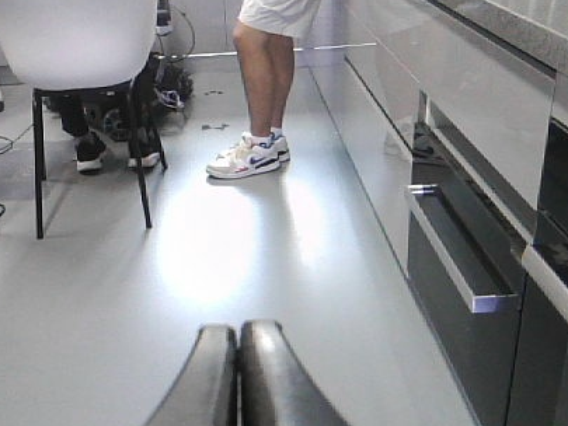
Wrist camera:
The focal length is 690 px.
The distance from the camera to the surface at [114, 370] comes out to 1.58 metres.
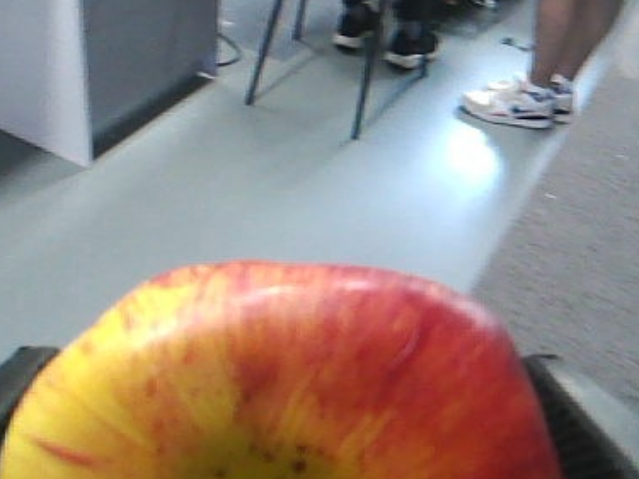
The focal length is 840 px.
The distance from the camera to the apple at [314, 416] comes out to 0.09 metres.
